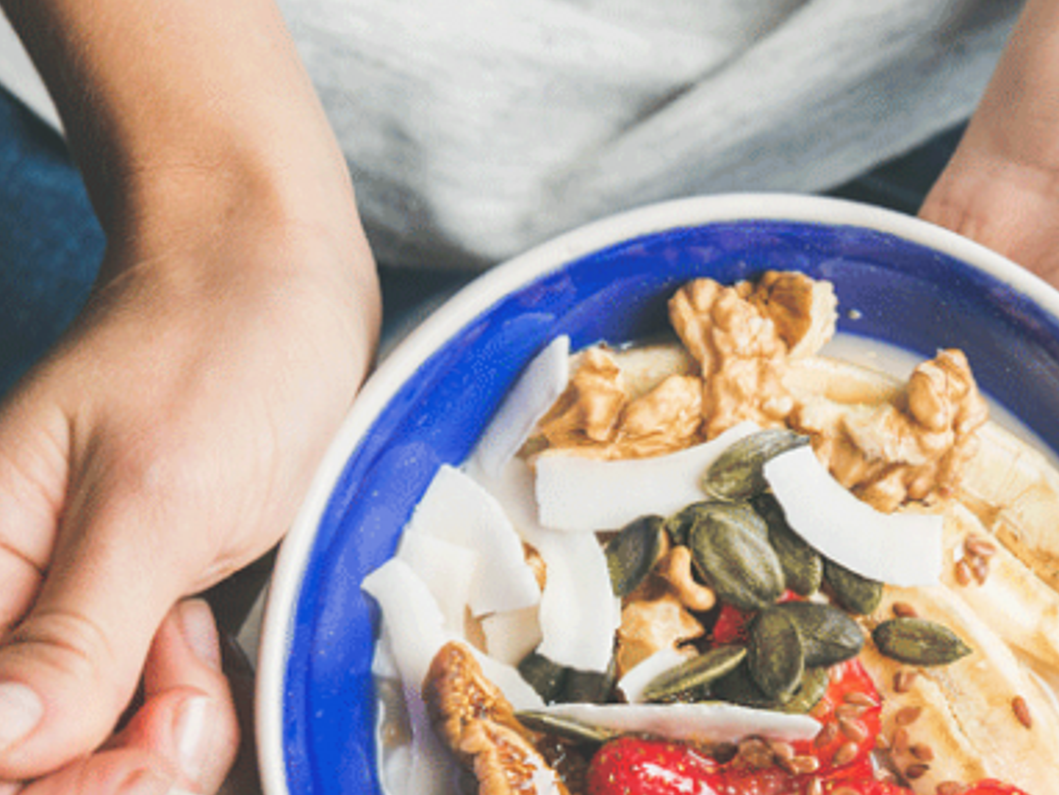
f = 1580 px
The actual distance between the blue ceramic bowl @ (1024,380) and the smoothie bowl @ (774,696) is close to 67 millimeters.
A string stretched from the point at (117,54) to the coconut flake @ (691,721) would measure 156 millimeters.
The distance between the camera and the blue ceramic bowl @ (1024,380) comes out to 262 millimeters.
The actual distance between the point at (650,350) and the point at (741,311) is close to 21 millimeters.
Looking through the camera, the smoothie bowl @ (774,696) is about 260 millimeters away.
The coconut flake @ (691,721) lies at roughly 257 millimeters from the camera.
